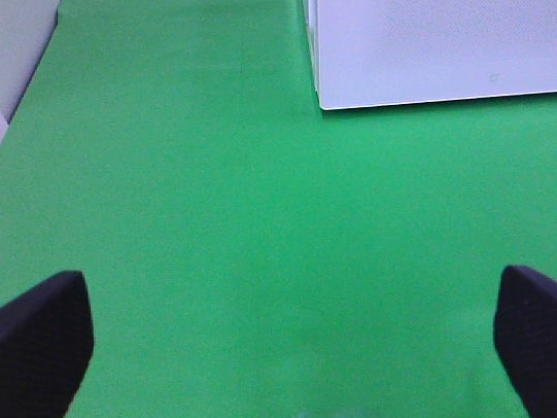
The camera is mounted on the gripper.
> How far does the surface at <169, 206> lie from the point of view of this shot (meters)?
0.491 m
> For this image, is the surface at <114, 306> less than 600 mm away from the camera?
Yes
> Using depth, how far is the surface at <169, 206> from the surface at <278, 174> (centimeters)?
11.0 cm
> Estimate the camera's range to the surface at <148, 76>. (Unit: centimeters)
61.8 cm
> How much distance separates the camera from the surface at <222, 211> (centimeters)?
48.2 cm
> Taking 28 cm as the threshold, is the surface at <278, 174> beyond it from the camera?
Yes
